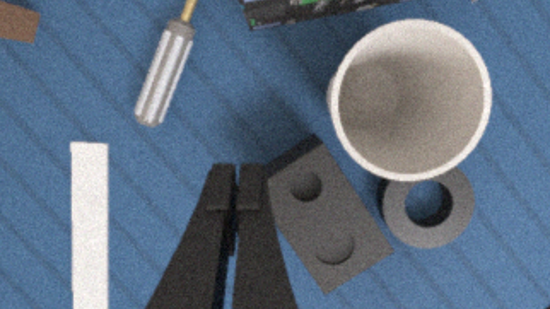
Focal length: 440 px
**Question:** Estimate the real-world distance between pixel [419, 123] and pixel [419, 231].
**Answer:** 0.080 m

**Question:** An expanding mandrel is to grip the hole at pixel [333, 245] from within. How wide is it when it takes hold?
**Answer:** 0.024 m

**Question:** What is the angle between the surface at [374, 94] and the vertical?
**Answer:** 90 degrees

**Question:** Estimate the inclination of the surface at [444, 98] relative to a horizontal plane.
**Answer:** 84 degrees

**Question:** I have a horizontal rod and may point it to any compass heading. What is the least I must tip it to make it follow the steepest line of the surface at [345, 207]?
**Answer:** 0 degrees

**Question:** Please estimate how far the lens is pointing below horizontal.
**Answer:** 81 degrees

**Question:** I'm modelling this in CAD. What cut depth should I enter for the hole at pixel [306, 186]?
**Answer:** 0.008 m

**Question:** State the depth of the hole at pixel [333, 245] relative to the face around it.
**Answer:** 0.004 m

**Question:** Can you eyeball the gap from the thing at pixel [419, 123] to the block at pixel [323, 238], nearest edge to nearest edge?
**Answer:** 0.010 m

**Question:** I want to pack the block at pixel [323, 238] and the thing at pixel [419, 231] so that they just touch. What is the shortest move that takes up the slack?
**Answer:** 0.006 m

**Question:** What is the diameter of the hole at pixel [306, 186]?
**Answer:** 0.018 m

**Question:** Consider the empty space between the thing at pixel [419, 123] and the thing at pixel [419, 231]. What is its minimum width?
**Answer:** 0.024 m

